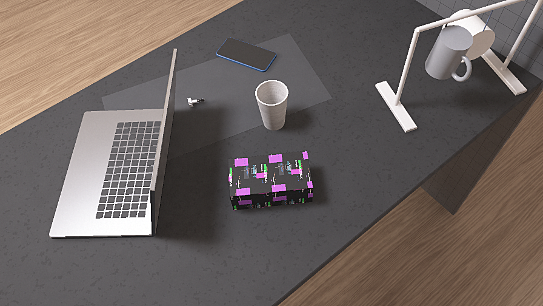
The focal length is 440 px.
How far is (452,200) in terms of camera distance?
1.747 m

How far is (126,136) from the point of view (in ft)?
3.560

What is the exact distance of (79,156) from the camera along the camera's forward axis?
1.063 m

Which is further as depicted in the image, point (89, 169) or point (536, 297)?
point (536, 297)

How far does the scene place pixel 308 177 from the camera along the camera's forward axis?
3.058 feet

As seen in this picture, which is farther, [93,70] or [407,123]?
[93,70]

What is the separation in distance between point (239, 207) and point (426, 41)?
0.711 m

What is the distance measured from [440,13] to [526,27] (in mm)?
299

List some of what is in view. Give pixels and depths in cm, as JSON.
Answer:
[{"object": "phone", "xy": [246, 54], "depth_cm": 122.1}, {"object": "mug", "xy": [449, 53], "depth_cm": 90.3}, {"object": "laptop", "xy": [117, 172], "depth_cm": 103.0}, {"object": "box", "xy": [269, 180], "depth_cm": 93.3}]

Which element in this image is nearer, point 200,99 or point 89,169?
point 89,169

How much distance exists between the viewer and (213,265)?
91.1cm

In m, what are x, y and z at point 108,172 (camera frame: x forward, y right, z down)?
(1.032, -0.385, 0.046)

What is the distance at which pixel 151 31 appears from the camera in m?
2.504

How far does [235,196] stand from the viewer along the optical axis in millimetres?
920

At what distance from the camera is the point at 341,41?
1.241 metres

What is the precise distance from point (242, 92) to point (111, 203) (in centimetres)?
42.9

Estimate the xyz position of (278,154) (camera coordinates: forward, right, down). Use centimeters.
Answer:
(96.8, 1.5, 0.3)

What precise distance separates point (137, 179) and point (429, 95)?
0.751 m
